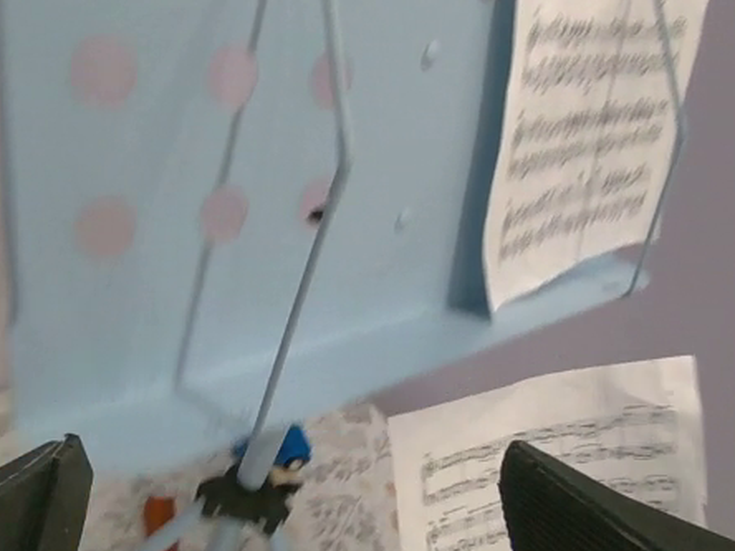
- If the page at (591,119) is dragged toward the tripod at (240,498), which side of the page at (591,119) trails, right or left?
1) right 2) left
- 1
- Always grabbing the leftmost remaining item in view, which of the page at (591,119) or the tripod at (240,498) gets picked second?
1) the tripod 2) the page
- 2
